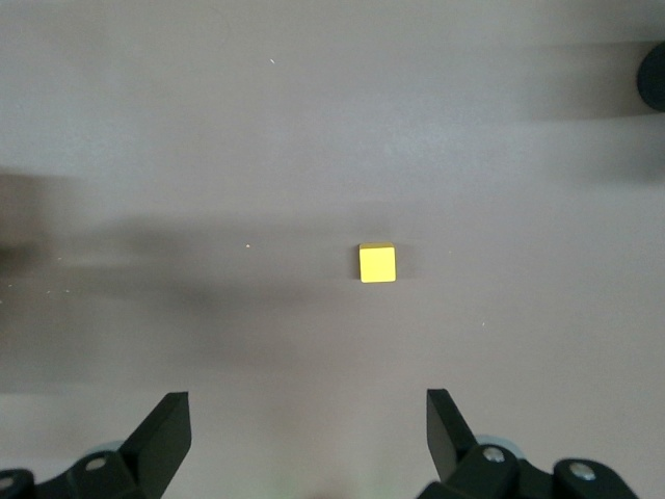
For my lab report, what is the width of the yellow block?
5.0 cm, roughly.

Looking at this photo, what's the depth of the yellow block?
Roughly 57.6 cm.

